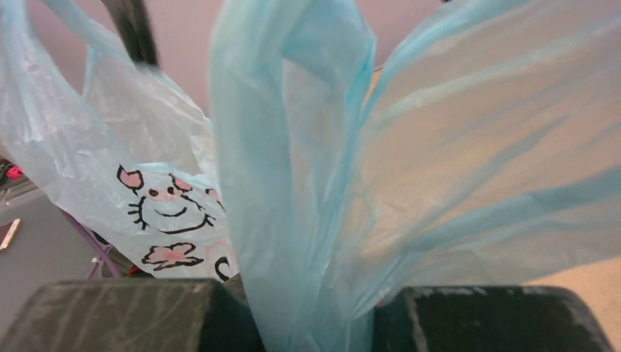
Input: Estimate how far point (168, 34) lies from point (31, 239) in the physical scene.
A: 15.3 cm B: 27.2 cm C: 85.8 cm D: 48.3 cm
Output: D
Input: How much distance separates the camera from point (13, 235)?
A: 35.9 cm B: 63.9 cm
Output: B
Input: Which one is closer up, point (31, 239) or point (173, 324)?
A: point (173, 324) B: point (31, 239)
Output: A
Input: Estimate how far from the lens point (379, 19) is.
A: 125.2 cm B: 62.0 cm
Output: B
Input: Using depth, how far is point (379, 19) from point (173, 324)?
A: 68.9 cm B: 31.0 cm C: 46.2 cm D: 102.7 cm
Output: A
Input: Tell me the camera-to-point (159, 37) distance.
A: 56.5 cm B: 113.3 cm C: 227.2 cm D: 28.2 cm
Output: A
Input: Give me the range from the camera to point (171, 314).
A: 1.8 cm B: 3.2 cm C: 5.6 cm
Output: B
